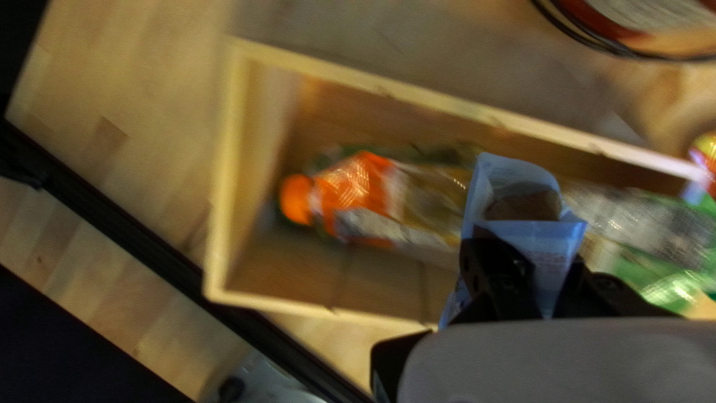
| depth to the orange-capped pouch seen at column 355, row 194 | 26.2 cm |
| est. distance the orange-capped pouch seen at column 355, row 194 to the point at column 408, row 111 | 8.3 cm |
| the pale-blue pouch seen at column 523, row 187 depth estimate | 15.2 cm |
